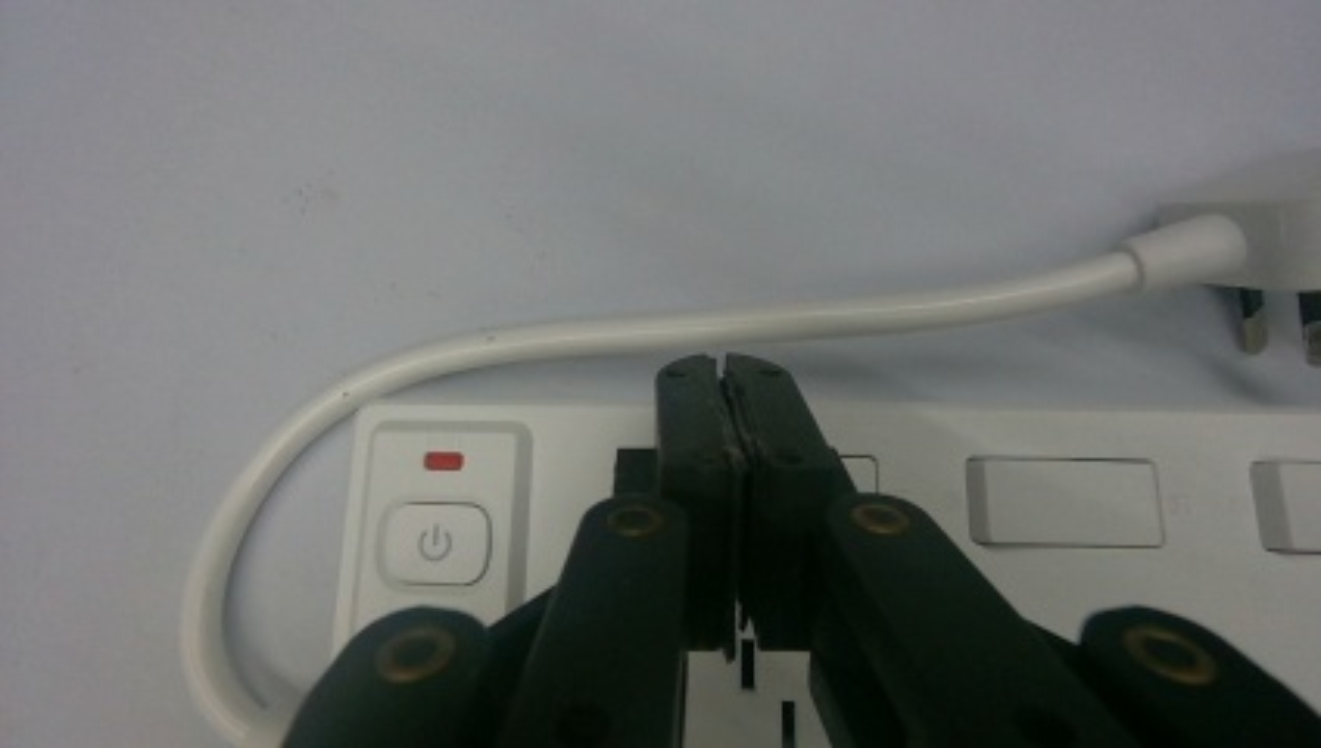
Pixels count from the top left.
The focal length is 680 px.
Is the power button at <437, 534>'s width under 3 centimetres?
Yes.
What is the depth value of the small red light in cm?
11.1
